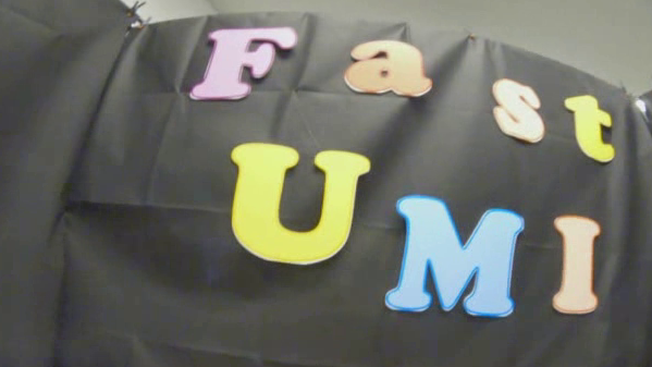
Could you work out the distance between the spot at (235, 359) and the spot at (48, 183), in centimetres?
80.7 cm
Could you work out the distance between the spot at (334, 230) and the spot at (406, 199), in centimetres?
21.2 cm
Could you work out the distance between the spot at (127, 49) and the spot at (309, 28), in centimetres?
65.7 cm
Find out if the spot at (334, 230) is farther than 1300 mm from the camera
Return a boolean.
false
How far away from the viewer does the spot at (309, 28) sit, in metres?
1.086 m
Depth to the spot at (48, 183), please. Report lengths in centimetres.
78.6 cm
